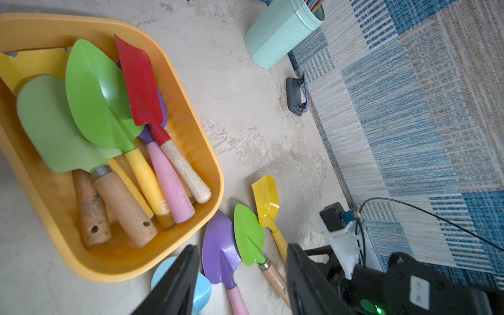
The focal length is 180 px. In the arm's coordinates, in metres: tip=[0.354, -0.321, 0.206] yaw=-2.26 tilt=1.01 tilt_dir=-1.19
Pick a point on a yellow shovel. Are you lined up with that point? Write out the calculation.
Yellow shovel: at (265, 198)
Spot straight below the gripper: (171, 239)
Offset right in the picture ≈ 0.177 m
Offset up in the picture ≈ 0.058 m
Picture right, in the arm's axes = (cos(yaw), sin(yaw)) = (cos(-2.26), sin(-2.26)) = (-0.636, -0.772)
Picture up, in the arm's axes = (-sin(yaw), cos(yaw)) = (0.772, -0.636)
Move = offset right × picture right + offset up × picture up = 0.177 × (-0.636, -0.772) + 0.058 × (0.772, -0.636) = (-0.068, -0.174) m
Target = tip + move = (0.354, -0.321) + (-0.068, -0.174) = (0.286, -0.495) m
Distance to move = √((-0.068)² + (-0.174)²) = 0.187 m
Lined up (within 0.02 m)? 0.187 ≥ 0.02, so no
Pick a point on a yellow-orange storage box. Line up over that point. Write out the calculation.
Yellow-orange storage box: at (114, 265)
Spot straight below the gripper: (171, 239)
Offset right in the picture ≈ -0.045 m
Offset up in the picture ≈ -0.020 m
Picture right, in the arm's axes = (cos(yaw), sin(yaw)) = (cos(-2.26), sin(-2.26)) = (-0.636, -0.772)
Picture up, in the arm's axes = (-sin(yaw), cos(yaw)) = (0.772, -0.636)
Move = offset right × picture right + offset up × picture up = -0.045 × (-0.636, -0.772) + (-0.020) × (0.772, -0.636) = (0.013, 0.047) m
Target = tip + move = (0.354, -0.321) + (0.013, 0.047) = (0.367, -0.274) m
Distance to move = √(0.013² + 0.047²) = 0.049 m
Lined up to begin with (within 0.02 m)? 0.049 ≥ 0.02, so no
